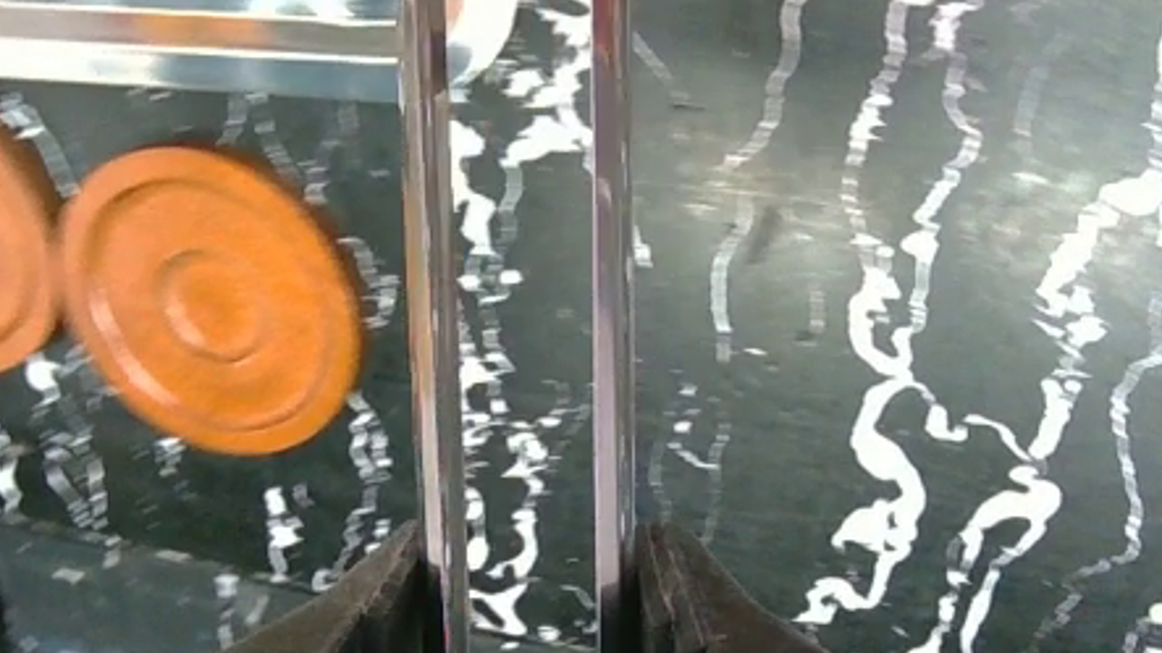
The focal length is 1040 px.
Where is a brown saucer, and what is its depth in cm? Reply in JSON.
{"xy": [208, 295], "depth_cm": 34.6}
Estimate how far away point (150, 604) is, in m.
0.44
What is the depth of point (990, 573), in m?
0.34
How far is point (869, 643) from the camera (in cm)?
36.2
